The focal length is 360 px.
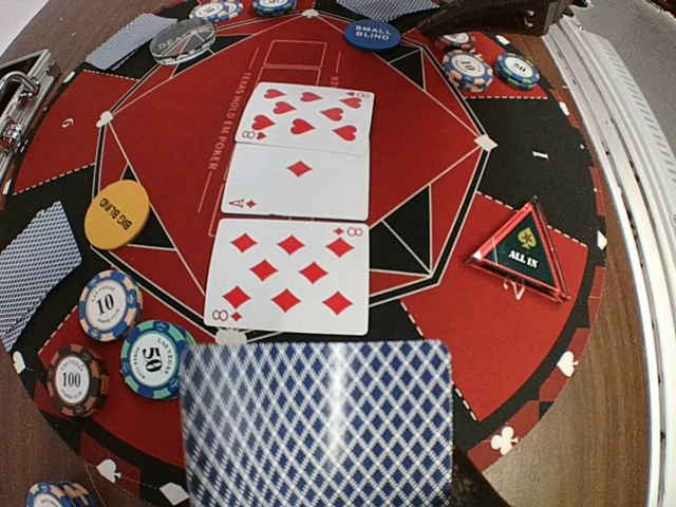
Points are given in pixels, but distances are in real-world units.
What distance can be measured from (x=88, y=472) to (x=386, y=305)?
19.6 centimetres

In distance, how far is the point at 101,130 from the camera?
0.705 ft

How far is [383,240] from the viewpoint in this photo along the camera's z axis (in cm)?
19.4

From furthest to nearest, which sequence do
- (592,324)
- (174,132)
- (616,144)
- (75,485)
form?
(616,144), (174,132), (592,324), (75,485)

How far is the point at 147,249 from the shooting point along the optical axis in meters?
0.18

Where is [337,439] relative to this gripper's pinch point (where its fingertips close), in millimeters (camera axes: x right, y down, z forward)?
(-3, -21, -35)

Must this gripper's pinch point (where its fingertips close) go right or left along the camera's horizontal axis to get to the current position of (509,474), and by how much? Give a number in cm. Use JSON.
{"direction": "right", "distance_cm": 8.6}

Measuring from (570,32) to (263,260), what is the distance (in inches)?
17.16

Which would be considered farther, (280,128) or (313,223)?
(280,128)

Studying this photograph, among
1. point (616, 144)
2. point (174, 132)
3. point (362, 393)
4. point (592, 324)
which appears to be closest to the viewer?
point (362, 393)

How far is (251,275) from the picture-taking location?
0.595 ft

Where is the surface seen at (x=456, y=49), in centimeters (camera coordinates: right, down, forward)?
(9.3, -18.3, 25.6)

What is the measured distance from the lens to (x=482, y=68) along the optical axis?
9.33 inches

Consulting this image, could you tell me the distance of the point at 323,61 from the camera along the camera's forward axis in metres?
0.25

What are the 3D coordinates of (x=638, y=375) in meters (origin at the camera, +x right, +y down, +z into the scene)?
(0.194, 0.074, 0.175)

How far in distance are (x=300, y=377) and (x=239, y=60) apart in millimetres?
270

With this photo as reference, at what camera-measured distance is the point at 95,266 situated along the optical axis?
0.18m

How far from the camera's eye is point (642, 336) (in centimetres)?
18.4

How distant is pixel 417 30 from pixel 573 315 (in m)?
0.27

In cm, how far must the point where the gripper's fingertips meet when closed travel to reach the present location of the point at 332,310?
9.1

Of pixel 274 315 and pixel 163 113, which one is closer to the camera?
pixel 274 315

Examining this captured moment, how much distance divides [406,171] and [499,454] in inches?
6.75

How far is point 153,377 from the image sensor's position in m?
0.15

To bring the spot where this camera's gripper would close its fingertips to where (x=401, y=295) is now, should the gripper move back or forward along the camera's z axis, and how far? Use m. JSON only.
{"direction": "forward", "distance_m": 0.091}

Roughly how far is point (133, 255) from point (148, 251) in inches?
0.40

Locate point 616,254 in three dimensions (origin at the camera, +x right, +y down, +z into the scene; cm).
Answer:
(19.2, -0.7, 20.5)
